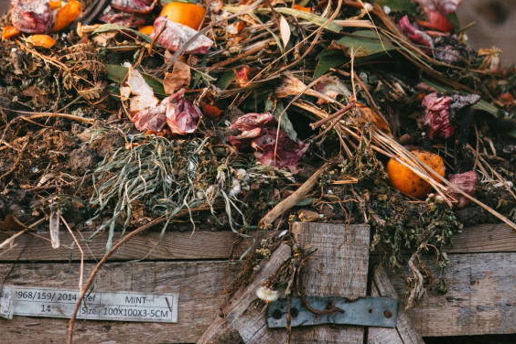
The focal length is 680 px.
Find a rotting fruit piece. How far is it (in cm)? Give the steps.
Position in the image: (411, 177)
Edge pixels: (389, 184), (444, 163)
Size in the image = √((444 - 389)² + (184 - 163)²) = 59 px
Real size ≈ 6.7 cm
Depth = focal length × real size / size in the image = 680 × 6.7 / 59 = 77.2 cm
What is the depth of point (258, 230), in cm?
72.5
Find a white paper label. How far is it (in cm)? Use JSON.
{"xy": [87, 310], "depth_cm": 71.0}
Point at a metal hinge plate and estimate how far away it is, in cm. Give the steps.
Position in the image: (337, 314)
Edge pixels: (267, 313), (397, 311)
Size in the image = √((397 - 267)² + (313 - 311)²) = 130 px
Real size ≈ 13.8 cm
Depth = focal length × real size / size in the image = 680 × 13.8 / 130 = 72.2 cm
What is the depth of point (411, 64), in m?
0.915
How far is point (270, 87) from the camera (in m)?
0.834
